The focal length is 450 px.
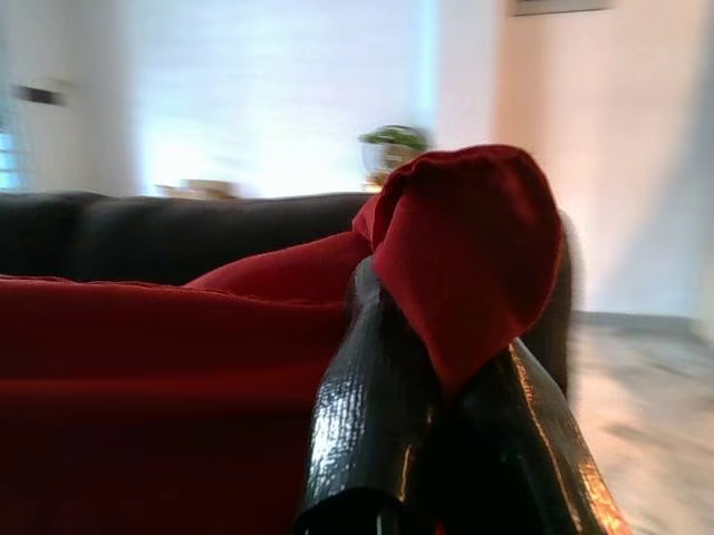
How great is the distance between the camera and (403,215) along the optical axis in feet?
0.217

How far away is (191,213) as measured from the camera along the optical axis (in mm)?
752

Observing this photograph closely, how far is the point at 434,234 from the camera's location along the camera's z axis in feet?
0.210

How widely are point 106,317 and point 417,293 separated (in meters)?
0.067

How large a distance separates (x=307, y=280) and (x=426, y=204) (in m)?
0.048

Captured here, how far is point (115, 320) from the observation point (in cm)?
9.2

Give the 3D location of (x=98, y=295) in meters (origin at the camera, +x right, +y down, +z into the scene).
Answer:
(-0.054, 0.007, 0.094)

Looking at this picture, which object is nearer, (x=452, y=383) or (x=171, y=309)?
(x=452, y=383)

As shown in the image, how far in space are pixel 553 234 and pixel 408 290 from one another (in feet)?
0.072

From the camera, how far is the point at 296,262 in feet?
0.356

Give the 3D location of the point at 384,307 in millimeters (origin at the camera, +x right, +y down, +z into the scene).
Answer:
(4, 6, 65)

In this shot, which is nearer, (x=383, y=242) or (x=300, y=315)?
(x=383, y=242)

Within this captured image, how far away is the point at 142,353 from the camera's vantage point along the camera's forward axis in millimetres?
90

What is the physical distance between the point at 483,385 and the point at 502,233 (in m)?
0.021

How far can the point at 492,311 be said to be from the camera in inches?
2.41

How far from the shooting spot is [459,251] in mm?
63

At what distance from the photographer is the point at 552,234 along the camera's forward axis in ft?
0.208

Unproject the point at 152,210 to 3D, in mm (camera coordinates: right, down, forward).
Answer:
(-354, -91, 778)
